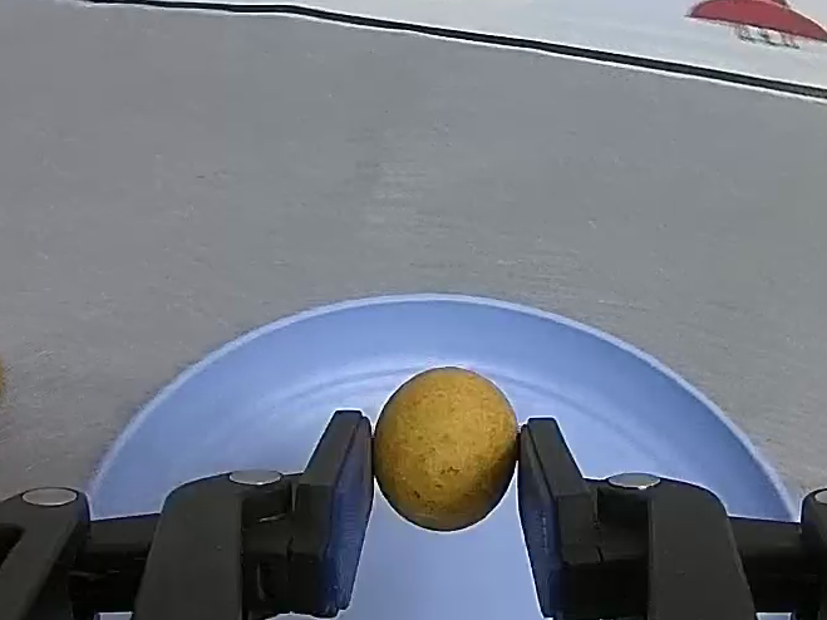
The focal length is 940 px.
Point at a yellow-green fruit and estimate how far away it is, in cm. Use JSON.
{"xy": [444, 443], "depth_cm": 13.6}
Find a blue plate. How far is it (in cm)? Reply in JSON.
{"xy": [444, 608], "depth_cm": 24.1}
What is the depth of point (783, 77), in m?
0.431
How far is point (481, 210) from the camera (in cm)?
35.1
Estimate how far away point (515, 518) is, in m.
0.262
